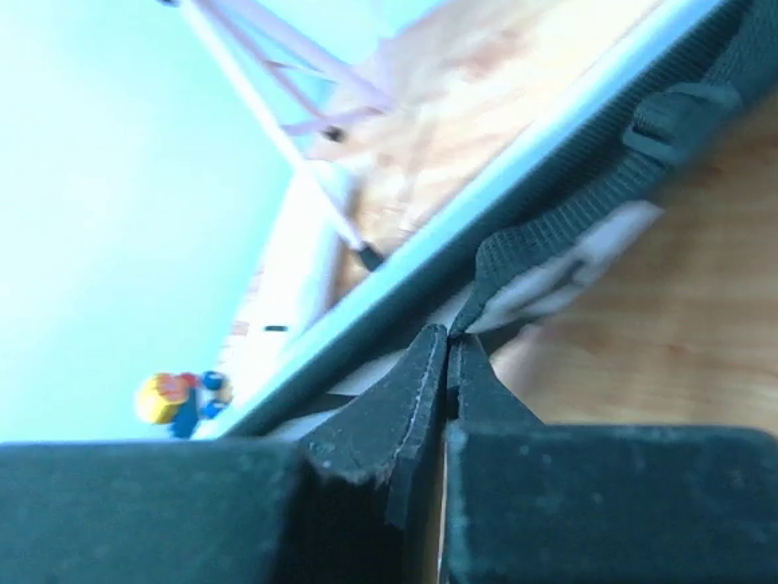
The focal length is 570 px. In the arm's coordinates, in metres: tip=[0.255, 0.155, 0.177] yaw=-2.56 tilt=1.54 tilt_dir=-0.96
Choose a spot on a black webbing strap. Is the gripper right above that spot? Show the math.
Black webbing strap: at (771, 34)
Spot straight below the gripper: (734, 478)
Offset right in the image ≈ 0.093 m
Offset up in the image ≈ 0.076 m
Image right, in the arm's axes = (cos(yaw), sin(yaw)) = (cos(-2.56), sin(-2.56)) = (-0.836, -0.549)
Image up, in the arm's axes = (-sin(yaw), cos(yaw)) = (0.549, -0.836)
Move = offset right × image right + offset up × image up = 0.093 × (-0.836, -0.549) + 0.076 × (0.549, -0.836) = (-0.036, -0.115) m
New position = tip + move = (0.255, 0.155) + (-0.036, -0.115) = (0.219, 0.040) m
Distance to move = √((-0.036)² + (-0.115)²) = 0.121 m
Lined up (within 0.02 m)? 0.121 ≥ 0.02, so no
